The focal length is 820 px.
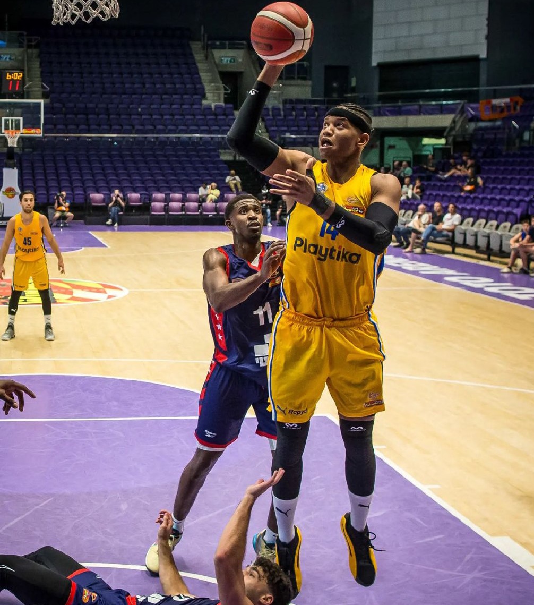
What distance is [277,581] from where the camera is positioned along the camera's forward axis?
9.02 ft

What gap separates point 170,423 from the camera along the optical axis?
20.7 feet

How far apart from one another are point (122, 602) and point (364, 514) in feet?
3.67

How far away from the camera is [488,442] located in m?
5.94

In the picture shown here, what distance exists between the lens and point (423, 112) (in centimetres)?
2617

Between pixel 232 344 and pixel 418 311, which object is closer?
pixel 232 344

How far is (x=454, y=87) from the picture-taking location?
2842cm

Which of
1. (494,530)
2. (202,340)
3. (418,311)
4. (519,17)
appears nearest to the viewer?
(494,530)

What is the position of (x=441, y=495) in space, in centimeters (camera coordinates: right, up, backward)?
(105, -117, -495)

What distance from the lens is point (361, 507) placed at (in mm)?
3650

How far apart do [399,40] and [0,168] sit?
14505mm

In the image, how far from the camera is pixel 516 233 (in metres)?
15.7

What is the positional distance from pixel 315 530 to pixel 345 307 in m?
1.52

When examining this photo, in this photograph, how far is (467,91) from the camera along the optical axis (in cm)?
2589

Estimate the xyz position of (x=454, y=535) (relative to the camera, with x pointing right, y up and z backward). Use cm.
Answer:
(100, -124, -437)

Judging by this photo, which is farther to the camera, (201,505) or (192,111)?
(192,111)

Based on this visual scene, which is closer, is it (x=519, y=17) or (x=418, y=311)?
(x=418, y=311)

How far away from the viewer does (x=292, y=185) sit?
308 cm

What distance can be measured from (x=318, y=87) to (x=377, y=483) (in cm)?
2851

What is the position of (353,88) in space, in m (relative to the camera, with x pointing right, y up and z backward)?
(3.35, 8.27, -31.59)

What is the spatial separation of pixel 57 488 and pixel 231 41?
96.0 feet

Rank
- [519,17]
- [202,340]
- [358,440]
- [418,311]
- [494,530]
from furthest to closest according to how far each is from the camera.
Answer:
[519,17] → [418,311] → [202,340] → [494,530] → [358,440]

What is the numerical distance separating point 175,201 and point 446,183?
817 cm
